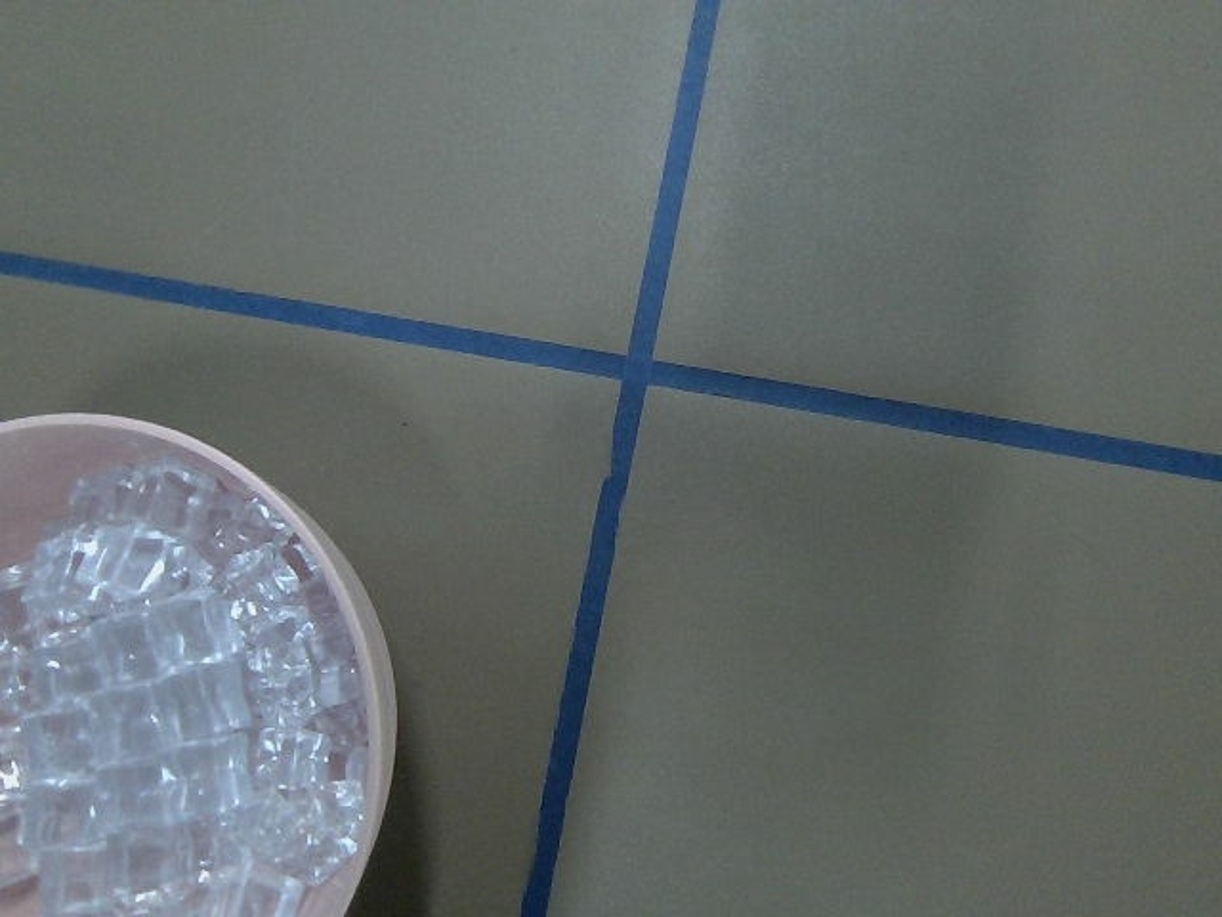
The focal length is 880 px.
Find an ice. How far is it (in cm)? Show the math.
Location: (291, 755)
Opposite edges: (254, 757), (327, 761)
Apparent size = √((327 - 254)² + (761 - 757)²) = 73 px
Real size ≈ 2.4 cm
Depth = focal length × real size / apparent size = 880 × 2.4 / 73 = 28.9 cm
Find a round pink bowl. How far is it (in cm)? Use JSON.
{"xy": [52, 449], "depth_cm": 28.8}
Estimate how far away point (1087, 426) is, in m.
0.341
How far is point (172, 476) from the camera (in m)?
0.305
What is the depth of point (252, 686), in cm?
30.1
